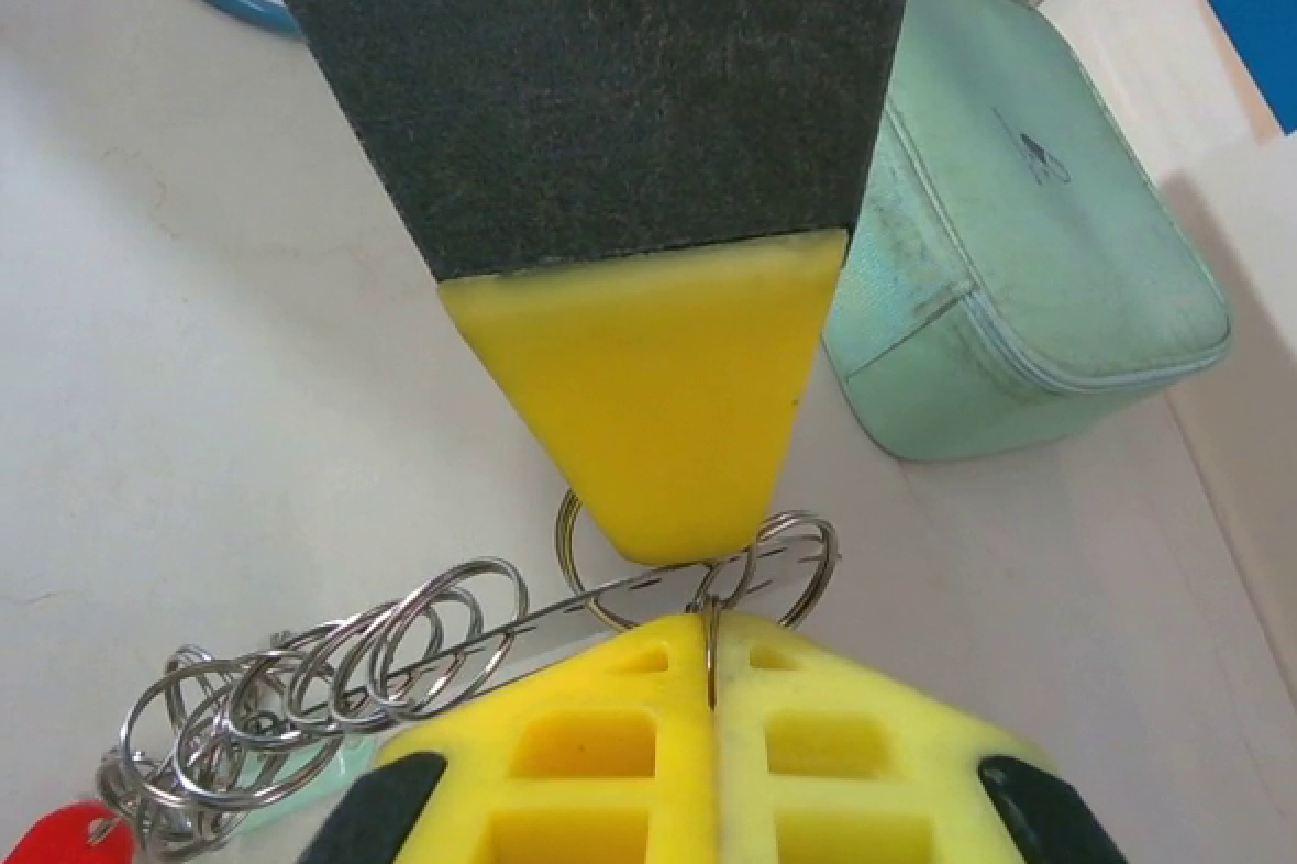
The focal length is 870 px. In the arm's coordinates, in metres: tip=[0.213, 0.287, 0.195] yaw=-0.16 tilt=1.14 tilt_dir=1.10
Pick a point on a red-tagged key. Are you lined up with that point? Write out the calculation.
Red-tagged key: pixel (80, 840)
Spot straight below the gripper: (318, 804)
Offset right in the image ≈ -0.050 m
Offset up in the image ≈ -0.010 m
Image right, in the arm's axes = (cos(yaw), sin(yaw)) = (cos(-0.16), sin(-0.16)) = (0.987, -0.159)
Image up, in the arm's axes = (-sin(yaw), cos(yaw)) = (0.159, 0.987)
Move = offset right × image right + offset up × image up = -0.050 × (0.987, -0.159) + (-0.010) × (0.159, 0.987) = (-0.051, -0.002) m
Target = tip + move = (0.213, 0.287) + (-0.051, -0.002) = (0.162, 0.285) m
Length of the move = √((-0.051)² + (-0.002)²) = 0.051 m
Lined up (within 0.02 m)? 0.051 ≥ 0.02, so no
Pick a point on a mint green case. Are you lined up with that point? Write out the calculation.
Mint green case: pixel (1023, 291)
Spot straight below the gripper: (318, 804)
Offset right in the image ≈ 0.220 m
Offset up in the image ≈ 0.202 m
Image right, in the arm's axes = (cos(yaw), sin(yaw)) = (cos(-0.16), sin(-0.16)) = (0.987, -0.159)
Image up, in the arm's axes = (-sin(yaw), cos(yaw)) = (0.159, 0.987)
Move = offset right × image right + offset up × image up = 0.220 × (0.987, -0.159) + 0.202 × (0.159, 0.987) = (0.249, 0.164) m
Target = tip + move = (0.213, 0.287) + (0.249, 0.164) = (0.462, 0.451) m
Length of the move = √(0.249² + 0.164²) = 0.298 m
Lined up (within 0.02 m)? 0.298 ≥ 0.02, so no
